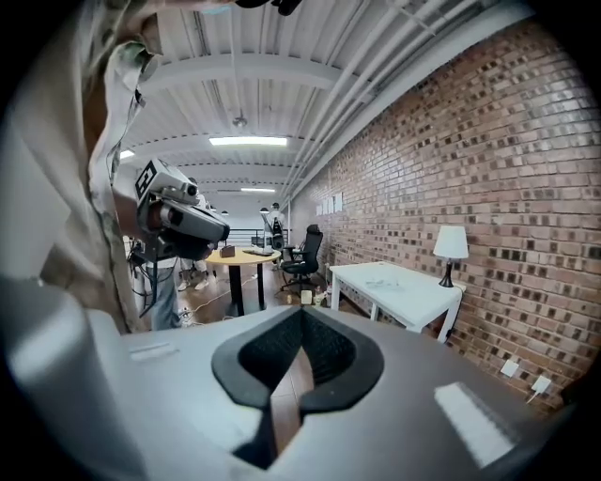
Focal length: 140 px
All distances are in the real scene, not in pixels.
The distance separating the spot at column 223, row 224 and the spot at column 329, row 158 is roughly 2.79 m.
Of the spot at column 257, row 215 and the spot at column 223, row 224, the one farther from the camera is the spot at column 257, row 215.
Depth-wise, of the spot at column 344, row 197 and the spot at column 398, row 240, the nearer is the spot at column 398, row 240.
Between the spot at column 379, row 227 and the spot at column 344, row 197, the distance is 0.85 m.
